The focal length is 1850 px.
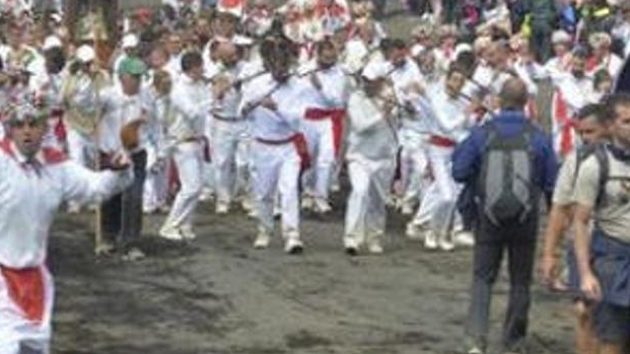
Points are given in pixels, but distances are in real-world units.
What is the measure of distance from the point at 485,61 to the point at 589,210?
24.2 ft

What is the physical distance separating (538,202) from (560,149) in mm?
7260

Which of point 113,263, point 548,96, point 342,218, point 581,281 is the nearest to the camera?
point 581,281

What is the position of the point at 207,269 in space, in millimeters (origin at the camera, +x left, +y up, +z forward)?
(927, -795, 15965)

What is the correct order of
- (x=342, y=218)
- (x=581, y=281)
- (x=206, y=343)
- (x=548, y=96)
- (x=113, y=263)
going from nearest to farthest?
(x=581, y=281)
(x=206, y=343)
(x=113, y=263)
(x=342, y=218)
(x=548, y=96)

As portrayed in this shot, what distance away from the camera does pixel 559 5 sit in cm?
2836

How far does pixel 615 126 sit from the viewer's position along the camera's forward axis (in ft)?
35.8

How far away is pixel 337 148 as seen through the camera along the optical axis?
18671 millimetres

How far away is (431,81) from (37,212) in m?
8.69

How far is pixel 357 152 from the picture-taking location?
1725cm

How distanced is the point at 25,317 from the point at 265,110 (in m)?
7.16

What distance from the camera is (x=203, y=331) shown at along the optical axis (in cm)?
1359

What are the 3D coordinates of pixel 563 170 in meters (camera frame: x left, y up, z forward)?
(-1.50, 0.04, 11.19)

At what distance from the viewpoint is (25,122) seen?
10113mm

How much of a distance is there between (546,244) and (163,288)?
471 centimetres

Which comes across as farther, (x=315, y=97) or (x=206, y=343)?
(x=315, y=97)

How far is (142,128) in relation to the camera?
16269mm

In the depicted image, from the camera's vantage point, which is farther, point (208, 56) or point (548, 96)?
point (548, 96)

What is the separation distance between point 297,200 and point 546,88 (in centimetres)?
714

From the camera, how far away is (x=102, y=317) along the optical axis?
13.9m

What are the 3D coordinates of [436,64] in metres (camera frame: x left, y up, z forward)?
(-1.23, 1.14, 18.76)

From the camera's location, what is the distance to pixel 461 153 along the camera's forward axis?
42.2ft

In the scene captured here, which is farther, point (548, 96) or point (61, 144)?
point (548, 96)
